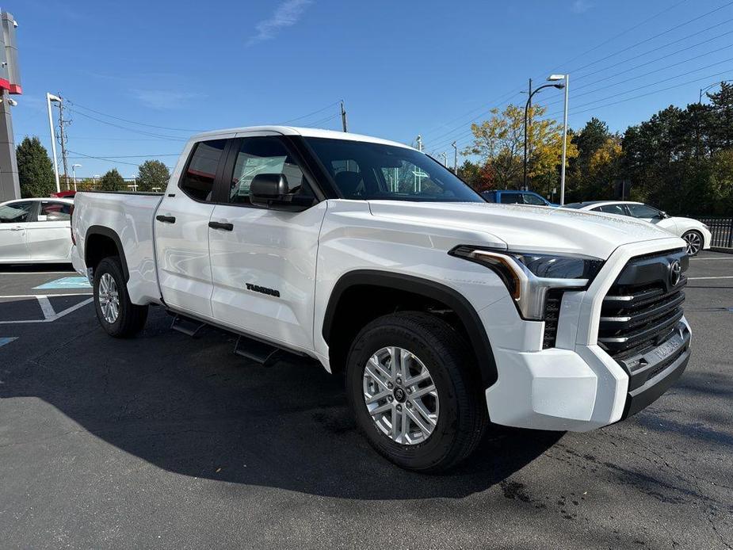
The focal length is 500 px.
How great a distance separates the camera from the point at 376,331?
280 cm

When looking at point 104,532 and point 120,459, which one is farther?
point 120,459

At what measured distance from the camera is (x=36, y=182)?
5191 centimetres

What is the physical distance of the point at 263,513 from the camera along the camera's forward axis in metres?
2.48

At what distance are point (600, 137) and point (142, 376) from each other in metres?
86.3

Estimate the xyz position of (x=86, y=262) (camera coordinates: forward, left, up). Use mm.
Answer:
(5680, 3187, 140)

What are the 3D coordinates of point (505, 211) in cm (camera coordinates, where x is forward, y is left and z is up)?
(273, -76, 34)

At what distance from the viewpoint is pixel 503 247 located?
228cm

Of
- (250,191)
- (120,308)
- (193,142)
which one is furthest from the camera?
(120,308)

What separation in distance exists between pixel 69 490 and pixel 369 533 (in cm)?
166

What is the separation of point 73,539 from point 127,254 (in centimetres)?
313

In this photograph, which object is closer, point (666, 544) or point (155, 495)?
point (666, 544)

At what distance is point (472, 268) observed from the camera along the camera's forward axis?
7.65ft

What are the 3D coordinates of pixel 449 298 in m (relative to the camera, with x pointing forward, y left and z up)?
(2.41, -0.40, -0.11)

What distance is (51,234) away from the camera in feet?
35.3

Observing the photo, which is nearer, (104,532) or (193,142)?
(104,532)

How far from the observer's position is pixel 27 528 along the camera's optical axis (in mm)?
2369

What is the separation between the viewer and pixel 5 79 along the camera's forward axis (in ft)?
59.8

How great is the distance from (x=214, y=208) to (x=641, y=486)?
3346 mm

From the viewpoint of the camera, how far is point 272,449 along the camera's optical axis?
3.11 meters

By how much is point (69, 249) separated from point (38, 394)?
7999 mm

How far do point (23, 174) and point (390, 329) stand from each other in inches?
2403

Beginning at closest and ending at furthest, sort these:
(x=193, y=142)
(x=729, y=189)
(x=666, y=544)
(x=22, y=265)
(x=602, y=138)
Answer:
1. (x=666, y=544)
2. (x=193, y=142)
3. (x=22, y=265)
4. (x=729, y=189)
5. (x=602, y=138)
